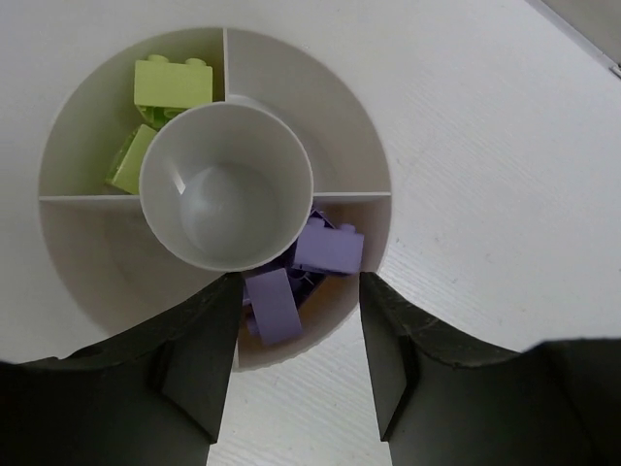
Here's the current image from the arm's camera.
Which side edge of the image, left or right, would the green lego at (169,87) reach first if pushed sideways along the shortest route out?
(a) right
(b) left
b
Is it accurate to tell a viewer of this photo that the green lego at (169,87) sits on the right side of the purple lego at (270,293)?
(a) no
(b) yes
a
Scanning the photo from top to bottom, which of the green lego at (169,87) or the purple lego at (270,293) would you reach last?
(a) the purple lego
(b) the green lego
a
